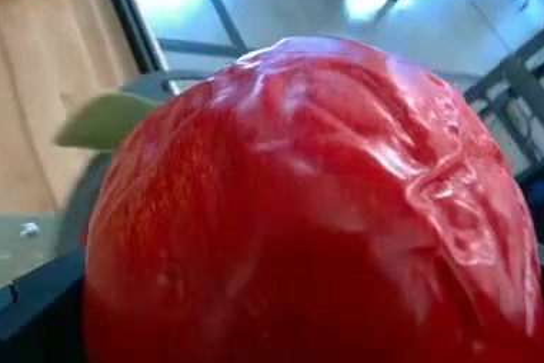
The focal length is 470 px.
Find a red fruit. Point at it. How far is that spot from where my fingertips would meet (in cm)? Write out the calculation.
Where the fingertips would meet: pixel (312, 249), depth ≈ 10.9 cm
Red fruit: pixel (314, 283), depth ≈ 6.0 cm
Ahead = object depth - fingertip depth = 6.0 - 10.9 = -4.9 cm
Right of the fingertips ≈ -0.4 cm
Down from the fingertips ≈ -0.4 cm
Distance = √(ahead² + right² + down²) = √((-4.9)² + (-0.4)² + (-0.4)²) = 4.9 cm
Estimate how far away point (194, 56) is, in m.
1.947
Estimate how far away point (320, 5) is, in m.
2.824
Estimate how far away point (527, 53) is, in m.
2.429
